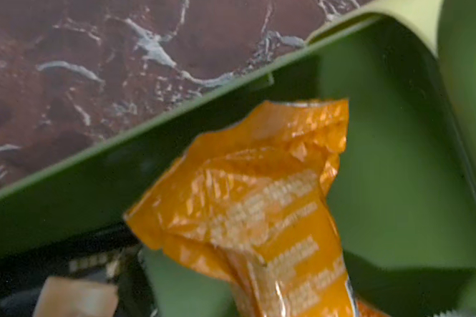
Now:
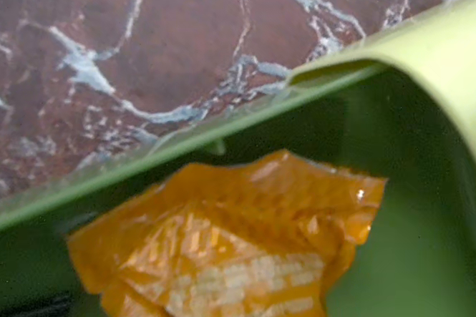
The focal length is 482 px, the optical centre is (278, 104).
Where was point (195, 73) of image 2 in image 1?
[233, 47]
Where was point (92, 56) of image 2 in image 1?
[158, 39]
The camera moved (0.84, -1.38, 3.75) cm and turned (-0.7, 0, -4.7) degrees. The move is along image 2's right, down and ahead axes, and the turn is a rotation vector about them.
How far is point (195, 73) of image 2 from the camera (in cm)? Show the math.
In image 1: (233, 47)
Lens distortion: small
With the camera's turn undone = (233, 47) rotated by (0.7, 0, 4.7) degrees = (238, 38)
Shift in x = 238 - 195 = 43 px
Pixels from centre = 238 - 278 = -40 px
Depth = (focal length × move right - pixels from centre × move ahead) / shift = (482 × 0.84 - (-40) × 3.75) / 43 = (404.88 - (-150)) / 43 = 554.88 / 43 = 12.9 cm
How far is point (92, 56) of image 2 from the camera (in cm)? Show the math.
In image 1: (158, 39)
Lens distortion: small
With the camera's turn undone = (158, 39) rotated by (0.7, 0, 4.7) degrees = (164, 23)
Shift in x = 164 - 92 = 72 px
Pixels from centre = 164 - 278 = -114 px
Depth = (focal length × move right - pixels from centre × move ahead) / shift = (482 × 0.84 - (-114) × 3.75) / 72 = (404.88 - (-427.5)) / 72 = 832.38 / 72 = 11.6 cm
